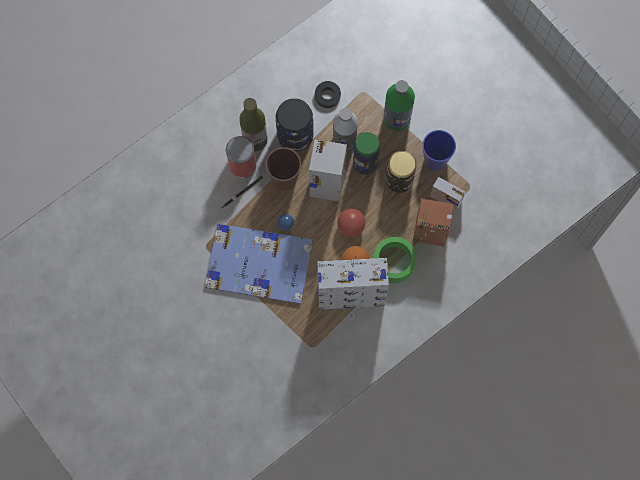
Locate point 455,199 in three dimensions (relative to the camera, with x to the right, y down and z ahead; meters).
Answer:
(0.315, -0.094, 2.903)

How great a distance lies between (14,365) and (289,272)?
670 millimetres

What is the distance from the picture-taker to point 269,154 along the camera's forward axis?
9.505 ft

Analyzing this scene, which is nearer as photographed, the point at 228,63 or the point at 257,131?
the point at 257,131

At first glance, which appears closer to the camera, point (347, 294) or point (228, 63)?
point (347, 294)

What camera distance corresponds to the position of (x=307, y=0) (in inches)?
156.83

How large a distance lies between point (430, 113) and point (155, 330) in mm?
845

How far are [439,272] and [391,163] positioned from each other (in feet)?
0.931

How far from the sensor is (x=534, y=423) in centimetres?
361.8

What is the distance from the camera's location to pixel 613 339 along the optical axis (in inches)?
145.03

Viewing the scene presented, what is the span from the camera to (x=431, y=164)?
9.672ft

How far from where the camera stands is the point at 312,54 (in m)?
3.085

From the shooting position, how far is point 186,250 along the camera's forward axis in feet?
9.680

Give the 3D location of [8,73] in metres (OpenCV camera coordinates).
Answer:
(-0.978, -0.523, 3.918)

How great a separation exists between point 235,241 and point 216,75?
1.107 meters

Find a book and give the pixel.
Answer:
[259,263]

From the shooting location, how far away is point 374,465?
3.586 metres
